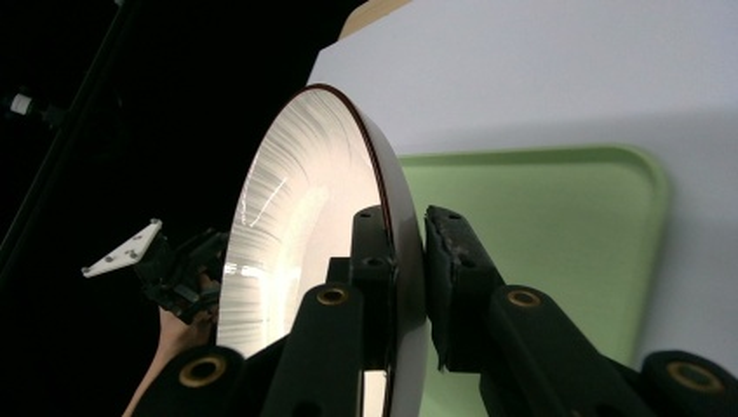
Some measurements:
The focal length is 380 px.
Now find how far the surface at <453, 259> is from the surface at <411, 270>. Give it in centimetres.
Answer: 1.3 centimeters.
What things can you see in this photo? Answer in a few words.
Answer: Bowl or plate, green tray, white surface, black gripper, hand holding a device
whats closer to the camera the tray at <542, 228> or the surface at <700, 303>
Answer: The surface at <700, 303>.
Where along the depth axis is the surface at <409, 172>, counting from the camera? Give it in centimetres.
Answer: 35.3 centimeters.
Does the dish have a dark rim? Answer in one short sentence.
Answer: Yes, the dish has a dark rim.
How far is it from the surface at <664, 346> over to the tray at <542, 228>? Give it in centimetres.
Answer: 8.5 centimeters.
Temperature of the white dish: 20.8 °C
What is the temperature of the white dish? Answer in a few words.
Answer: 20.8 °C
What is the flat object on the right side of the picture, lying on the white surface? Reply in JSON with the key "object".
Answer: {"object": "green tray"}
